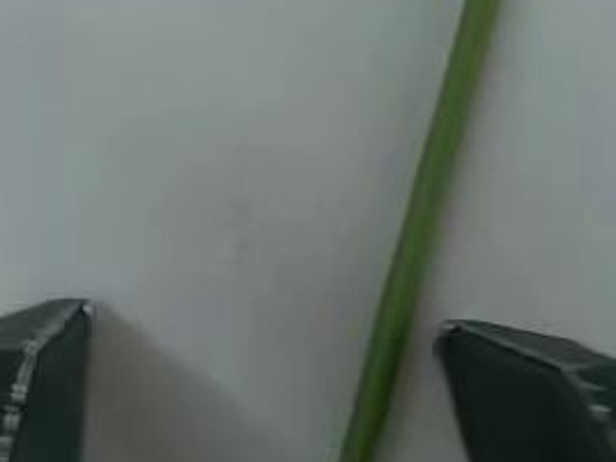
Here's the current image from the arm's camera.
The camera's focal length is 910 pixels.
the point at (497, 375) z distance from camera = 0.087 m
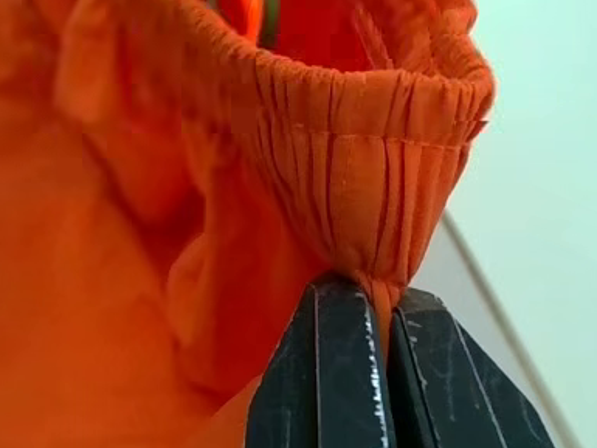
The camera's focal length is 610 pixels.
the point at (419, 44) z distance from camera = 0.106 m
